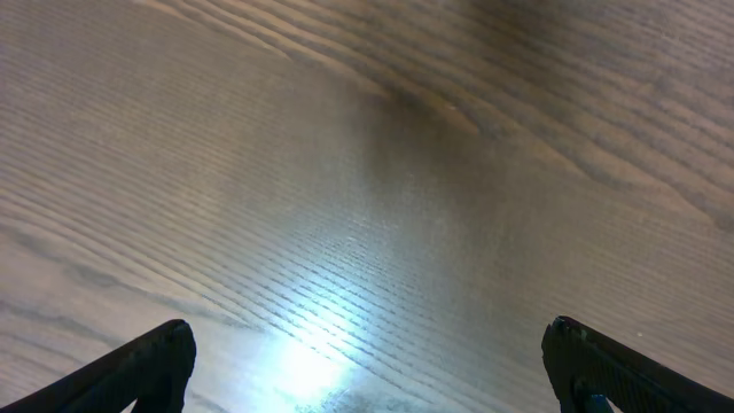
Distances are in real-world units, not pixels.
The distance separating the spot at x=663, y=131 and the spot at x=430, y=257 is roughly 171 mm.
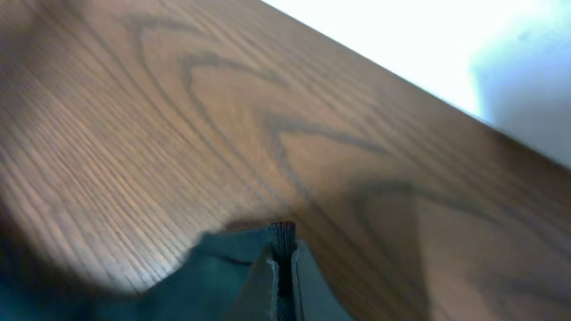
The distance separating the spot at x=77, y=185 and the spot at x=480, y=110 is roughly 344 mm.
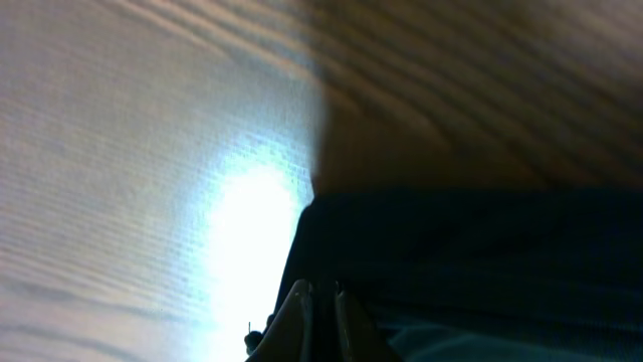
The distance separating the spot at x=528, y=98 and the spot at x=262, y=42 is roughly 152 mm.
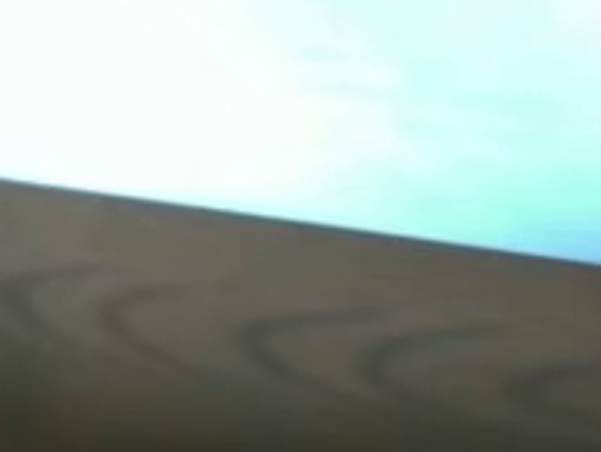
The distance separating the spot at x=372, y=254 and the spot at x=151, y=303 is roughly 164 mm.
